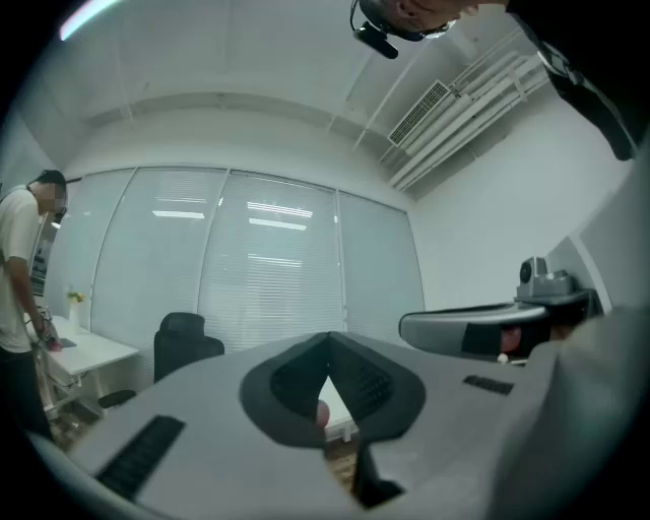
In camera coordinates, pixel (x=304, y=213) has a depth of 1.278 m.
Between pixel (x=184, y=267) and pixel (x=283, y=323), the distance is 0.802 m.
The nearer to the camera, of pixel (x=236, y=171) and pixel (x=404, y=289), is pixel (x=236, y=171).
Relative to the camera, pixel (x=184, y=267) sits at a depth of 0.836 m.
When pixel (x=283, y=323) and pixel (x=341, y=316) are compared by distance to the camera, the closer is pixel (x=283, y=323).
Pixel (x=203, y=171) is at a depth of 1.040 m.
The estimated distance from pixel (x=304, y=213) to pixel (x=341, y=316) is 0.902 m.
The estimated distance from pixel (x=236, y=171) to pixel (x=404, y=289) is 1.987 m.
